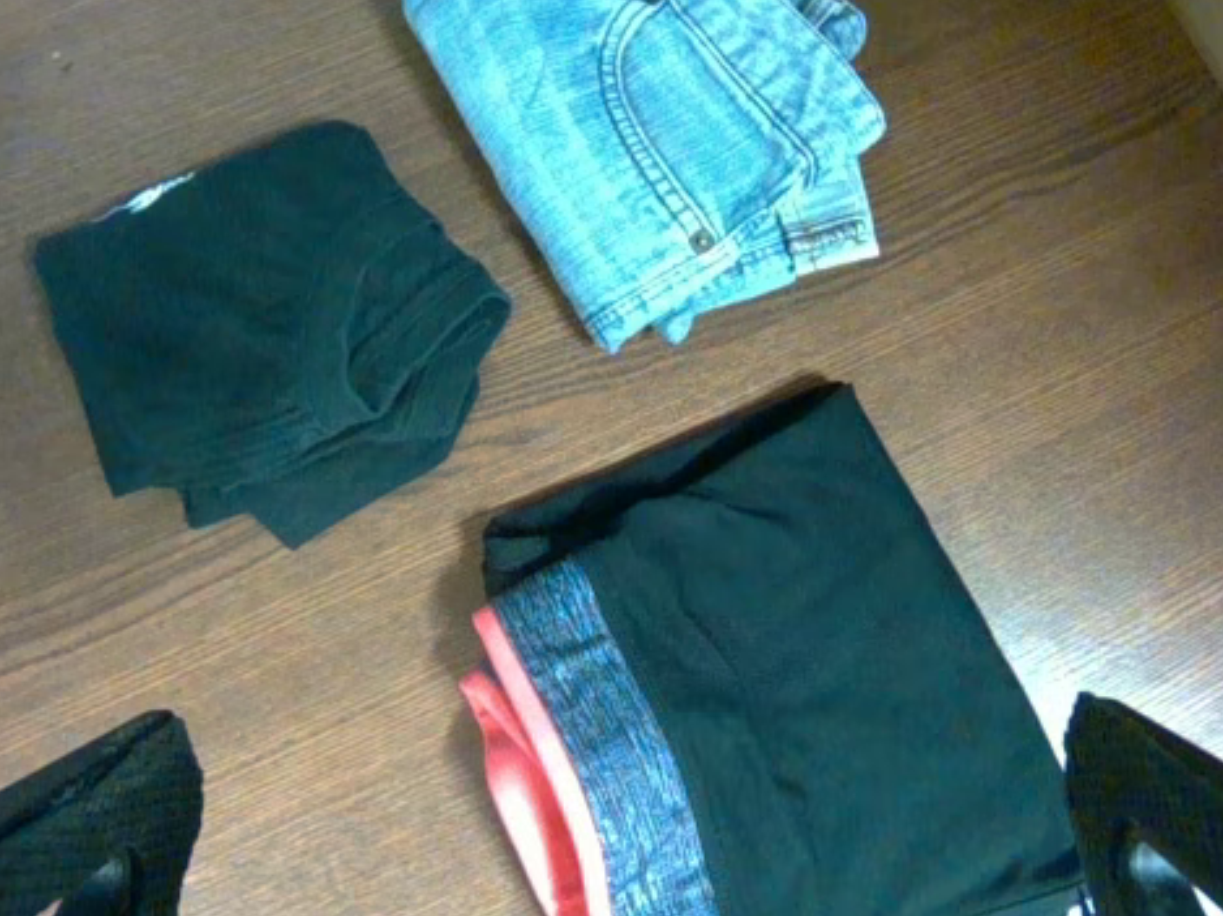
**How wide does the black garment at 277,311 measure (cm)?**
In reality, the black garment at 277,311 is 16.6 centimetres wide.

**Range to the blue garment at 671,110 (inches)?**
The distance between the lens and the blue garment at 671,110 is 13.8 inches.

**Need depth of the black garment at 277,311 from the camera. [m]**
The black garment at 277,311 sits 0.336 metres from the camera.

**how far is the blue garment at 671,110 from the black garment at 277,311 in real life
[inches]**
The vector from the black garment at 277,311 to the blue garment at 671,110 has a length of 7.1 inches.

